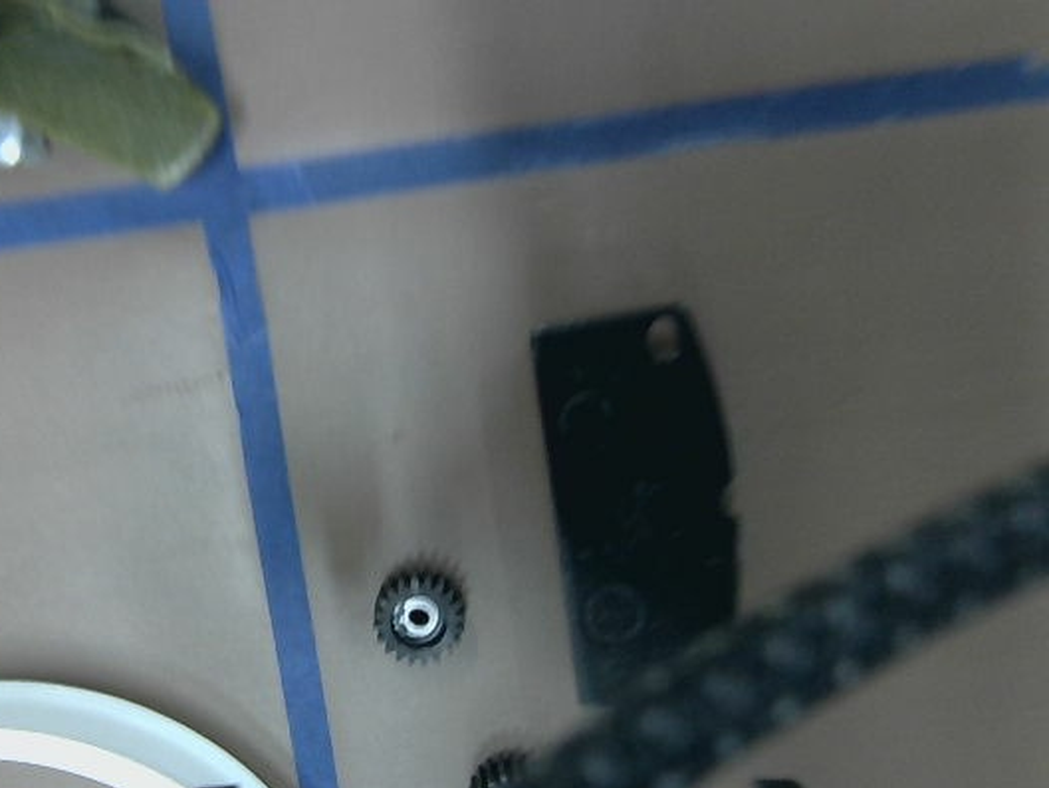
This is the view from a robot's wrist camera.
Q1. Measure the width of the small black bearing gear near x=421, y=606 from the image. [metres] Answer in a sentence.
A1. The estimated width of the small black bearing gear near x=421, y=606 is 0.021 metres.

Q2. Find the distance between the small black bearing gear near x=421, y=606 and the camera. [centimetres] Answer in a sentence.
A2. The small black bearing gear near x=421, y=606 sits 21.7 centimetres from the camera.

